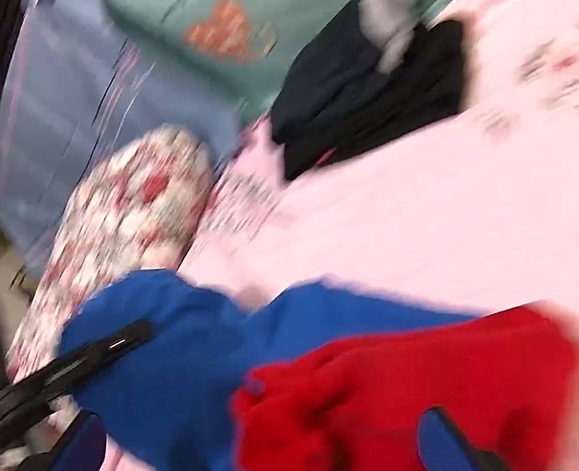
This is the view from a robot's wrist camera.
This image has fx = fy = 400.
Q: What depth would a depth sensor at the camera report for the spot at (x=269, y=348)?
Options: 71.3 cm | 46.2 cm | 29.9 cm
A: 29.9 cm
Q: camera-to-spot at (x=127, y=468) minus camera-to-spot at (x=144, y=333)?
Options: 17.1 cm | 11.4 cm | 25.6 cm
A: 11.4 cm
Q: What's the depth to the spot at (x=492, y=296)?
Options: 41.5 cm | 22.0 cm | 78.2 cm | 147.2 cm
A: 22.0 cm
